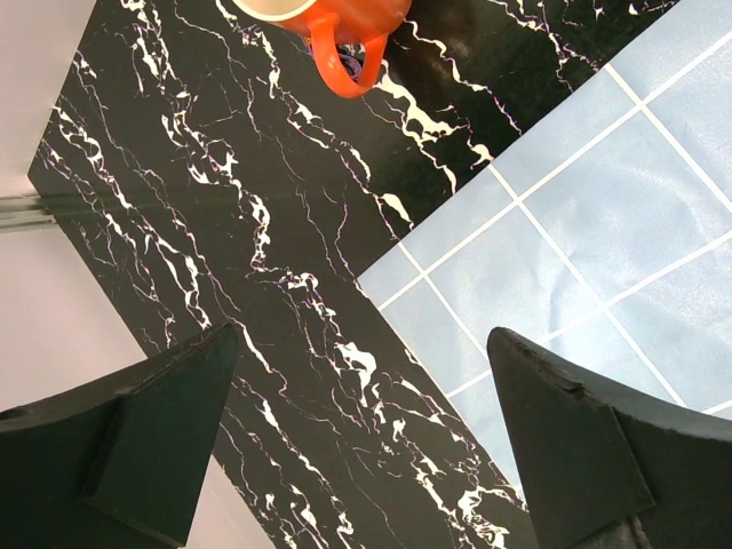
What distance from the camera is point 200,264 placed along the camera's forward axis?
0.426m

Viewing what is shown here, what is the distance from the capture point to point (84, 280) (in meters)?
0.534

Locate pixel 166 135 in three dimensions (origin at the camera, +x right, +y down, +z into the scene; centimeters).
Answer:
(-18.6, -13.2, 40.9)

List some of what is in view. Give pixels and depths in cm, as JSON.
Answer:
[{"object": "orange mug", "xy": [344, 34], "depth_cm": 24.6}]

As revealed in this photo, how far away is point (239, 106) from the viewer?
363mm

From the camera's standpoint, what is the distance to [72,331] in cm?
51.8

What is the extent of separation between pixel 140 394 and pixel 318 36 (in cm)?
19.9

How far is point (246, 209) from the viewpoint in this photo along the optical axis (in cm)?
38.5

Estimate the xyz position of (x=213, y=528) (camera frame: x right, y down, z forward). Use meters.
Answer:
(-0.170, 0.276, 0.487)

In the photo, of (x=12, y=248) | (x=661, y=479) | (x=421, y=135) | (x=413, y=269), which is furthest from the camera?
(x=12, y=248)

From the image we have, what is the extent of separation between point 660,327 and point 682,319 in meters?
0.012

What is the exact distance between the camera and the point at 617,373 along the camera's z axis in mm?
275

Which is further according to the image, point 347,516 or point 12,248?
point 12,248

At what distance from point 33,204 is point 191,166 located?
0.297 m

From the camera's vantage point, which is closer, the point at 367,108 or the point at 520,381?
the point at 520,381

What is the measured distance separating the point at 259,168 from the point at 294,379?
186mm

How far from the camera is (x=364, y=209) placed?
1.089 feet

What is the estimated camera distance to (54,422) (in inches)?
2.56
